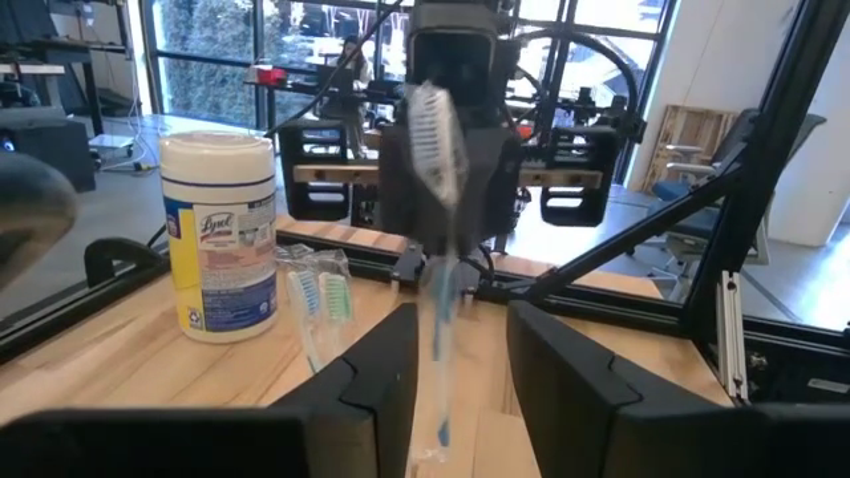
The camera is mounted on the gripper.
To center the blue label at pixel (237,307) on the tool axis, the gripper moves 216 millimetres to the left and 166 millimetres down.
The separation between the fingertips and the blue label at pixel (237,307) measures 414 millimetres.
